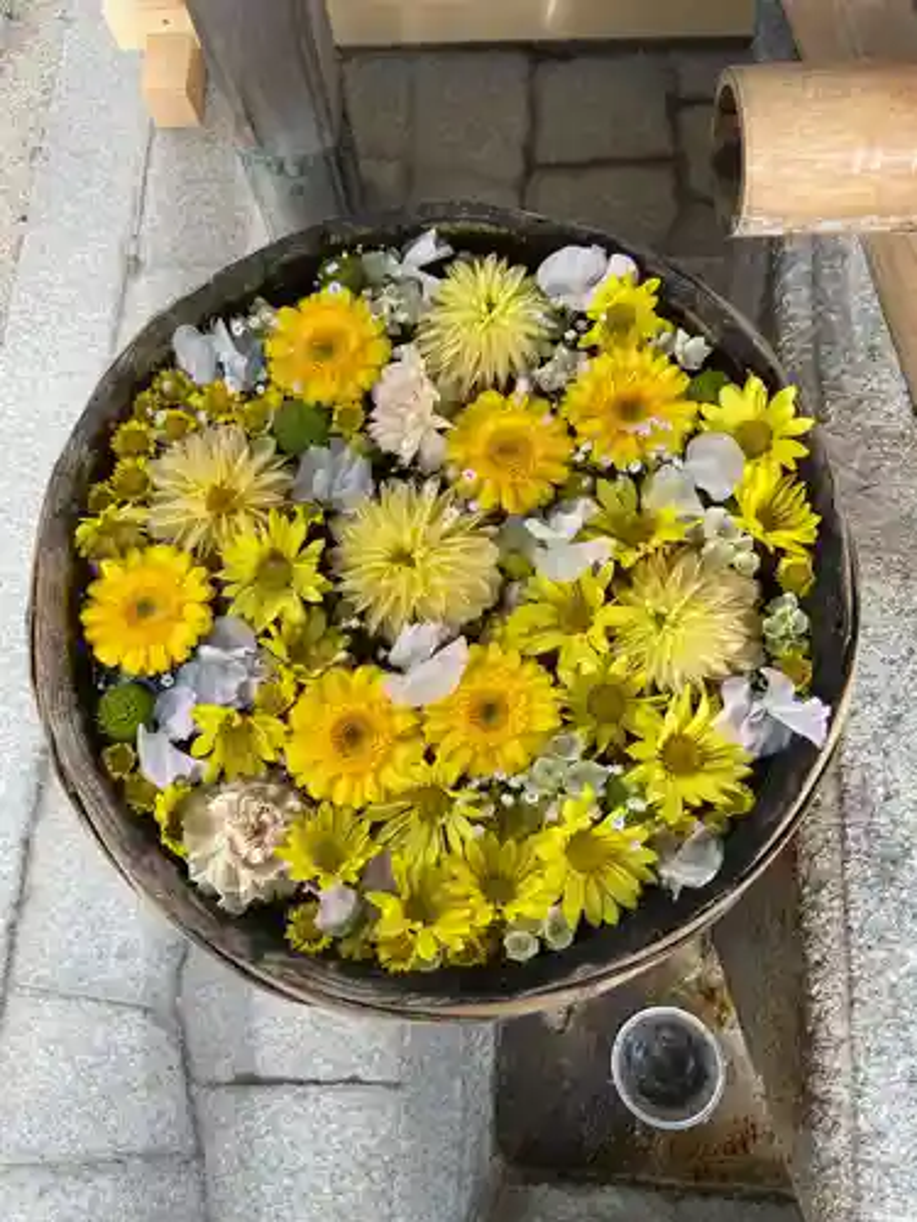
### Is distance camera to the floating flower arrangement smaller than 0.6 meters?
no

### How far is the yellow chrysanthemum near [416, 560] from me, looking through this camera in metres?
Looks like 1.25 meters.

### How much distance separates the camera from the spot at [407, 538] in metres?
That's 1.26 meters.

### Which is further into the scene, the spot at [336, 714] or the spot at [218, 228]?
I'd go with the spot at [218, 228].

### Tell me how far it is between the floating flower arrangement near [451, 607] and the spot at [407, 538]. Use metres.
Roughly 0.05 meters.

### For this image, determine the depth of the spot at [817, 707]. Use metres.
Maybe 1.23 meters.

